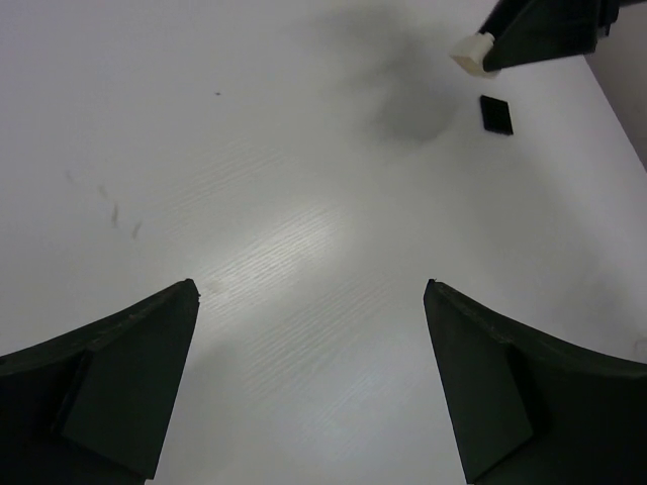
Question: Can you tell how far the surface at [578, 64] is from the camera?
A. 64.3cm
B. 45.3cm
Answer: A.

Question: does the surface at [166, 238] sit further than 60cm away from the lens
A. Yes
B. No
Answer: B.

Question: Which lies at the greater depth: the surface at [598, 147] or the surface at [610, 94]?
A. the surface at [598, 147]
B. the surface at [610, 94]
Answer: B.

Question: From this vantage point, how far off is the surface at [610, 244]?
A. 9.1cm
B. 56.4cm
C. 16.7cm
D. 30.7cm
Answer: B.

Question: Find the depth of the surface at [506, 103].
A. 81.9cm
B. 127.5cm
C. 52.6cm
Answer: C.

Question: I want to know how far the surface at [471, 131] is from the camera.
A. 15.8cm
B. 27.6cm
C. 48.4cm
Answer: C.

